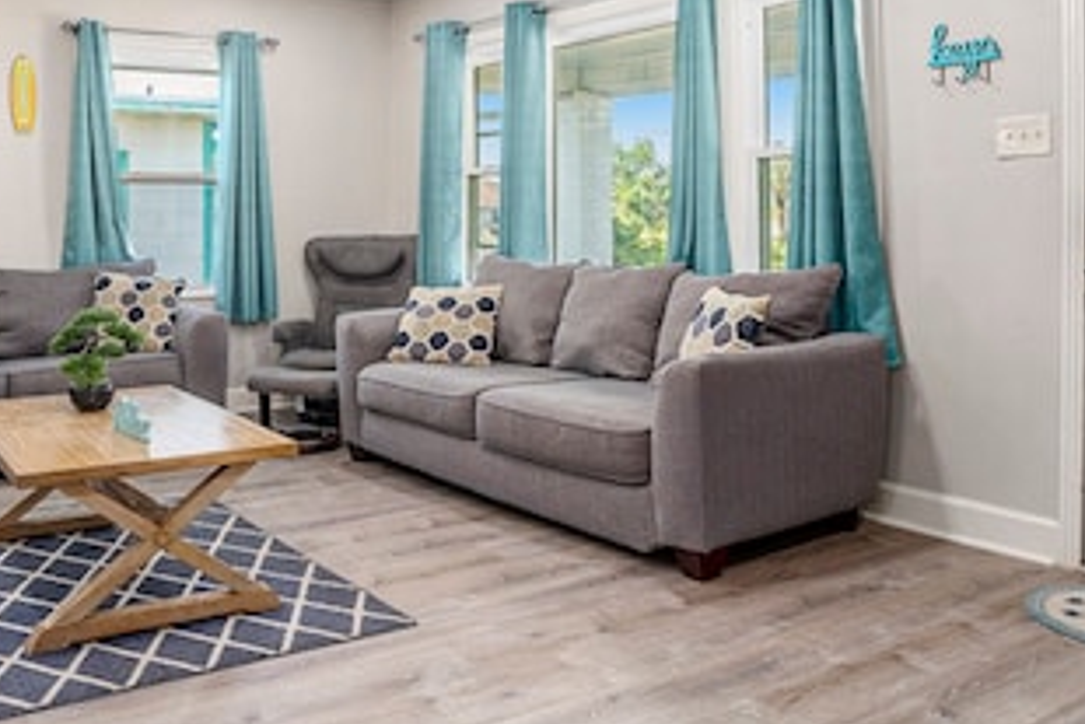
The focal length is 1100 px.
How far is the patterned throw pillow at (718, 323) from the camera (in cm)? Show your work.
Edges: (685, 329), (766, 329)
True span: about 28.0 cm
Span in the image = 766 - 685 = 81 px
Distance from the camera = focal length * true span / span in the image = 1100 * 28.0 / 81 = 380.2 cm
